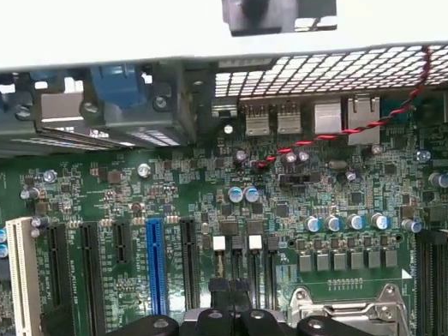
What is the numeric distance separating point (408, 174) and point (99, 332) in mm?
217

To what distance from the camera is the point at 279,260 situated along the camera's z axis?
0.21 meters

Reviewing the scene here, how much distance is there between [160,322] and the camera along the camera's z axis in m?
0.10

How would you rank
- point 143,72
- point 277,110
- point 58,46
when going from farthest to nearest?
point 277,110 > point 143,72 > point 58,46

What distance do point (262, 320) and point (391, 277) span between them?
0.471 feet

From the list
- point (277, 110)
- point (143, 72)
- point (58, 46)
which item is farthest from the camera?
point (277, 110)

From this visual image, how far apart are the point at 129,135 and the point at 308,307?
0.16 m

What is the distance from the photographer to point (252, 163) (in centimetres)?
20.8

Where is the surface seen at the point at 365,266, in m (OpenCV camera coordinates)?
(0.087, 0.061, 0.209)

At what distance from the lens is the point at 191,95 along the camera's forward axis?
14.2 centimetres

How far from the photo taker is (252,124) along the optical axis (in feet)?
0.63

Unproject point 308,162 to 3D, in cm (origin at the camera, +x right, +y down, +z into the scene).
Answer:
(5.1, -0.3, 20.9)

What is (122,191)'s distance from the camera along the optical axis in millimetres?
206

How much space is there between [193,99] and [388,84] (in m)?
0.09

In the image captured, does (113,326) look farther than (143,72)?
Yes

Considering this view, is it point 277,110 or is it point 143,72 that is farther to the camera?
point 277,110

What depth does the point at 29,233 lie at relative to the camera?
0.642 ft

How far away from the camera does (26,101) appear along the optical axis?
96 millimetres

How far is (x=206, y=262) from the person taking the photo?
207 millimetres

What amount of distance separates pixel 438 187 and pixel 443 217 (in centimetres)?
1.9

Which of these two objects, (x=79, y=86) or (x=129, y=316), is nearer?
(x=79, y=86)

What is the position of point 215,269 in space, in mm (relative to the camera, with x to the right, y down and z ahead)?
(-5, 63, 206)

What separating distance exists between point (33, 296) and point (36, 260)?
22 mm
